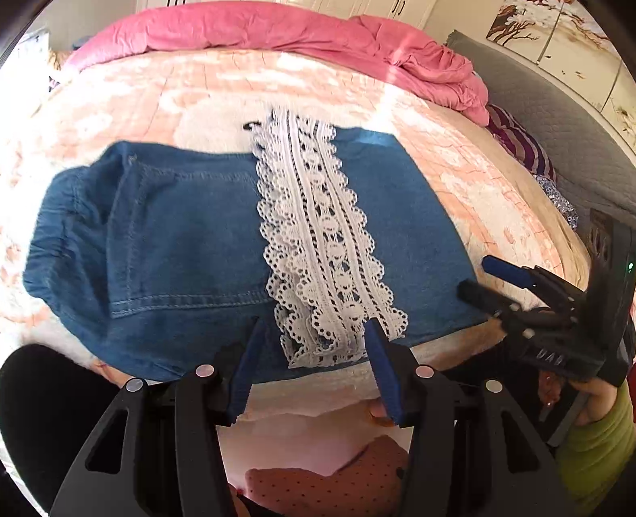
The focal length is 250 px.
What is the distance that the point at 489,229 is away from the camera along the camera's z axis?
27.0cm

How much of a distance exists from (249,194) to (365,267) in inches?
3.77

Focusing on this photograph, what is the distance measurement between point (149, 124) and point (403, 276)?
31.6cm

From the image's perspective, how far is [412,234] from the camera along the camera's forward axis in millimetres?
199

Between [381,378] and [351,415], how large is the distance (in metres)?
0.56

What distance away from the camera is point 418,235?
0.662 ft

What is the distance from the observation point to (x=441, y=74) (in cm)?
65.8

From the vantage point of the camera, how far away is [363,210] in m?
0.18

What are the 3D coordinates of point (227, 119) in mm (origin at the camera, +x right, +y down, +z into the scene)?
(-107, -166, 249)

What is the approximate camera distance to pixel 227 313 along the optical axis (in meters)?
0.12

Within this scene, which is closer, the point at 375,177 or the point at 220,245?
the point at 220,245

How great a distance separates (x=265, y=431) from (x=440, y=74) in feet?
4.13

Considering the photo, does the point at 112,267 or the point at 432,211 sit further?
the point at 432,211

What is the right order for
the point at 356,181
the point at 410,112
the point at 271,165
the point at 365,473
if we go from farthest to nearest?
the point at 410,112, the point at 365,473, the point at 356,181, the point at 271,165

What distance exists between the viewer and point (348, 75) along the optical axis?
1.611 ft

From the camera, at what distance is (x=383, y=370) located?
84 mm

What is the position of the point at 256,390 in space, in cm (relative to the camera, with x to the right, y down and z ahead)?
(-3.8, 8.2, 13.5)
